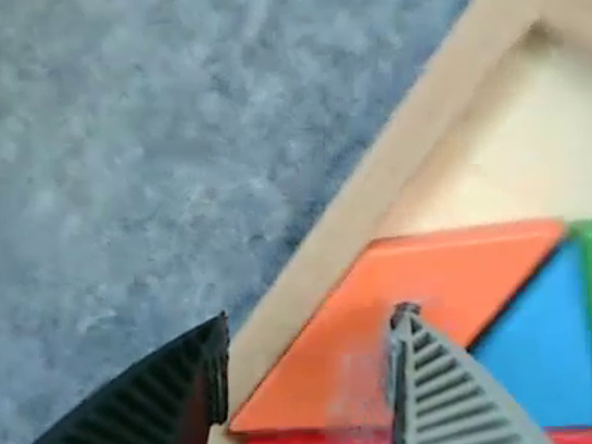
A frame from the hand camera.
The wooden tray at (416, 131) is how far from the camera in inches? 4.8 inches.
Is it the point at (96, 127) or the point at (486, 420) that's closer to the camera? The point at (486, 420).
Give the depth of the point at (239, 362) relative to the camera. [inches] 5.3 inches.
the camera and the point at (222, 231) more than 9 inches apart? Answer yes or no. No.
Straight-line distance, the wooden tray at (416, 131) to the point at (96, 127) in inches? 2.5 inches.
